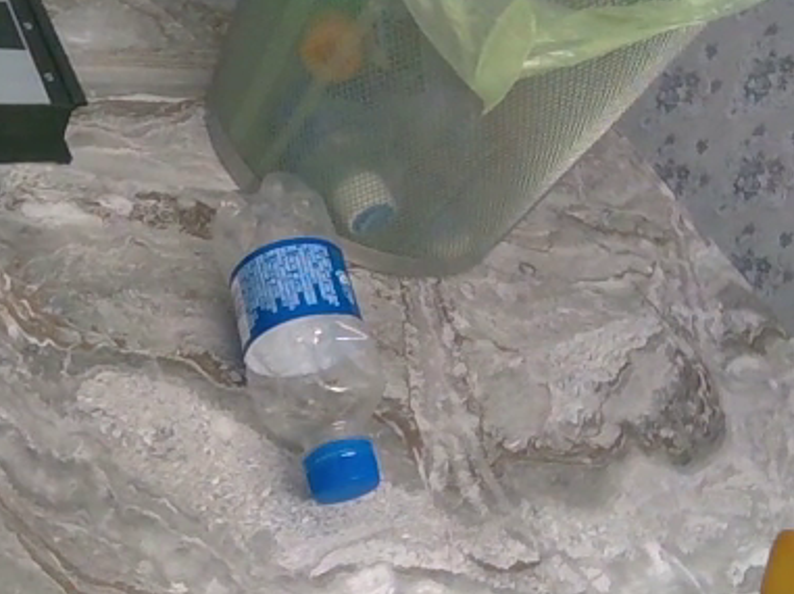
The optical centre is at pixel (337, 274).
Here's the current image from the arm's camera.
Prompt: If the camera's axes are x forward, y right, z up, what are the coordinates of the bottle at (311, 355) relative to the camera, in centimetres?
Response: (34.7, -1.1, -3.4)

